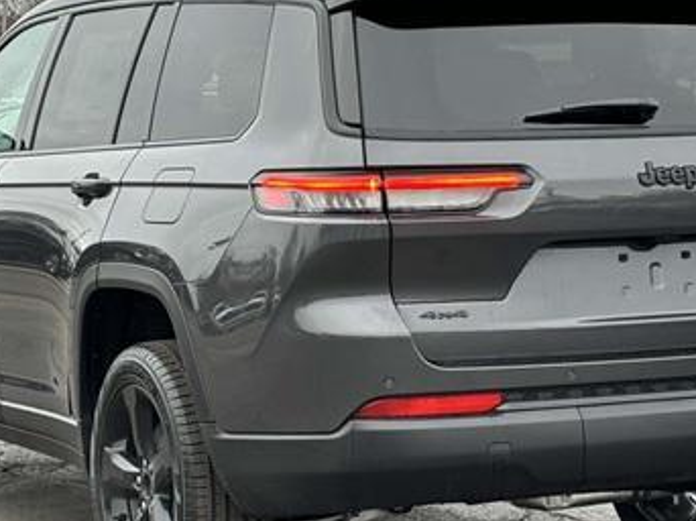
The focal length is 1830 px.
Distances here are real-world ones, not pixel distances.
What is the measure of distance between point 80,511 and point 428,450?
9.18 feet

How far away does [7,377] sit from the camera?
6.17 meters

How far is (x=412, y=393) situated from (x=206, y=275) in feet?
2.18

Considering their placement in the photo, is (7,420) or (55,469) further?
(55,469)

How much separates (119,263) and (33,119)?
3.79ft

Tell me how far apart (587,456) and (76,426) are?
1848 mm

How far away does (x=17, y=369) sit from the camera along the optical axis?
6.07 m

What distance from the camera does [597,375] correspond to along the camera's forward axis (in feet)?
14.8

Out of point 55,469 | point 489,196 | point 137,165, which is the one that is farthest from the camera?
point 55,469

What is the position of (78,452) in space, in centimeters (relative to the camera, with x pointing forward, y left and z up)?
(569, 84, -60)

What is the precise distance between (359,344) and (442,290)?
25 centimetres

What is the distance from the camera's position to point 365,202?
174 inches

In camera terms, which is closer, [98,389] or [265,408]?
[265,408]

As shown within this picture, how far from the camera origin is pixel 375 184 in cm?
443

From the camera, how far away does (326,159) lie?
4484 millimetres

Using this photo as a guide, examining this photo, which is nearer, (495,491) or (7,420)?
(495,491)

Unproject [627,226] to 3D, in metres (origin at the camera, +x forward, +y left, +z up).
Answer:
(4.58, -0.70, 0.08)

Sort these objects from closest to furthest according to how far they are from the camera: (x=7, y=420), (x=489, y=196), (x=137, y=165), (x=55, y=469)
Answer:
(x=489, y=196) < (x=137, y=165) < (x=7, y=420) < (x=55, y=469)

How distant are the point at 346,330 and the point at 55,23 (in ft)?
7.57

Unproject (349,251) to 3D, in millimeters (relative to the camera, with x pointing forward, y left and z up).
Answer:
(4407, -2, 22)

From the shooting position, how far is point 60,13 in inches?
246

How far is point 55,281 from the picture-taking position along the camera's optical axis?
5621 mm

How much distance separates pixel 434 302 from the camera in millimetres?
4442
